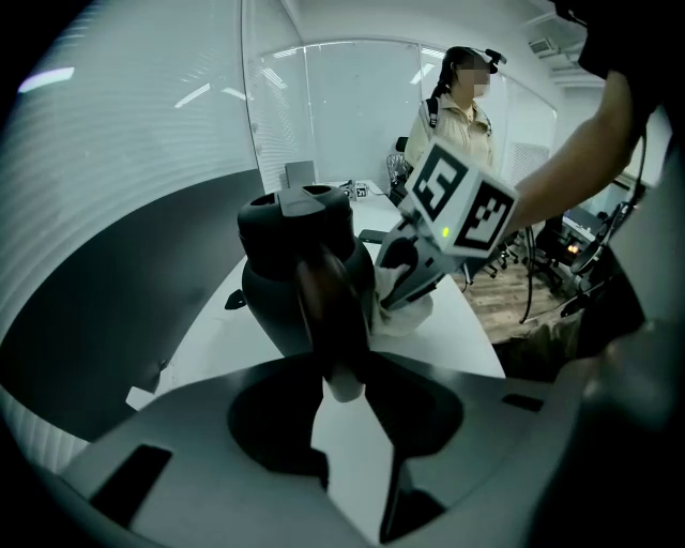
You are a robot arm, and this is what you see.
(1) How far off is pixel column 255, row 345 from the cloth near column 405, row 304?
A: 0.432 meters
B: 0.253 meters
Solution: B
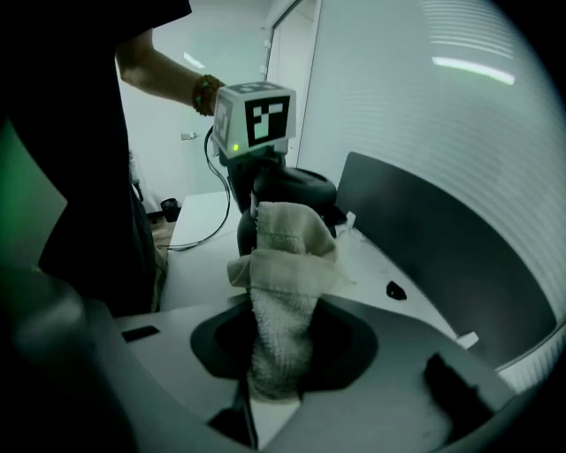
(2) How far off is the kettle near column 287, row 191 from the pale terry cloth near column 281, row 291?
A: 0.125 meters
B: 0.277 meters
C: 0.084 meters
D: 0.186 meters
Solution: C
